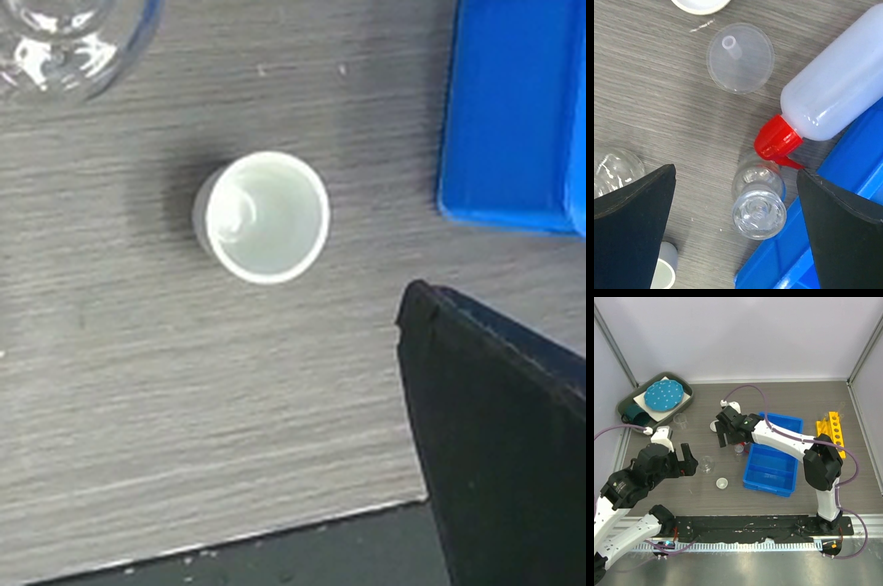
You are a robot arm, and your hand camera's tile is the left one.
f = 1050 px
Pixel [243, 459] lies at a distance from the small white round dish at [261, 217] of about 0.095 m.
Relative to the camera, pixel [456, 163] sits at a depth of 0.417 m.
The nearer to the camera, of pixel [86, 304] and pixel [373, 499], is pixel [86, 304].
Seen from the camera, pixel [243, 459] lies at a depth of 0.406 m.
